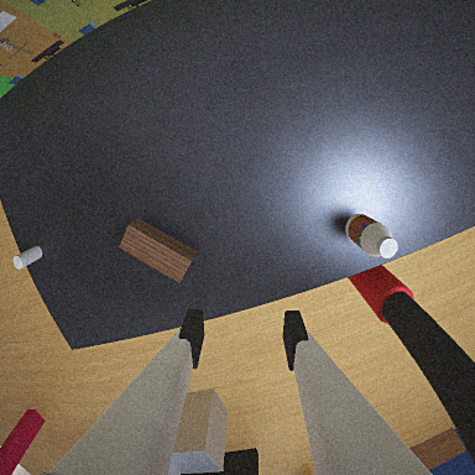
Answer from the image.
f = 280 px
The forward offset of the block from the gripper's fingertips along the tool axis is 301 millimeters.
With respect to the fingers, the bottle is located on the right.
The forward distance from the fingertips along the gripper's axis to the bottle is 251 millimeters.
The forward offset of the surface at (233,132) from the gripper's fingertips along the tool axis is 350 millimeters.
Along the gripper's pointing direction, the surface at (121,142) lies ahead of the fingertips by 352 millimeters.
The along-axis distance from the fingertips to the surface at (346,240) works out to 350 millimeters.
